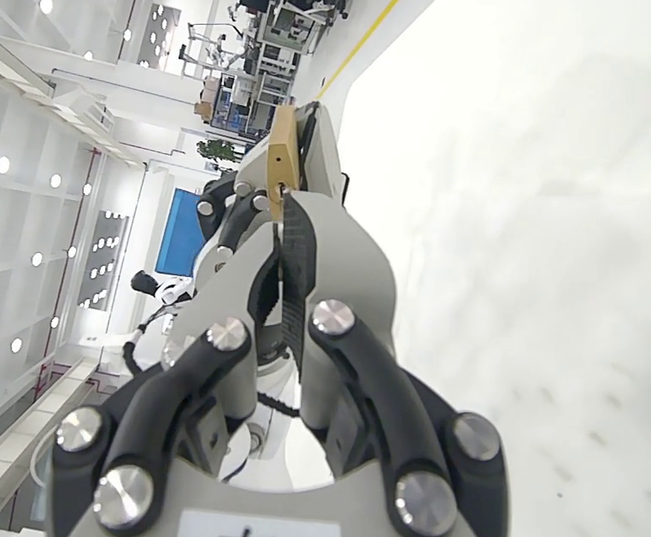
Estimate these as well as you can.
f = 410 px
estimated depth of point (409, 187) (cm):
48.8
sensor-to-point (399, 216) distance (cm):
50.3
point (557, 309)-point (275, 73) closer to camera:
point (557, 309)
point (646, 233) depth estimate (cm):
23.1
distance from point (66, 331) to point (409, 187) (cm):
779.3
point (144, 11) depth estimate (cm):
625.3
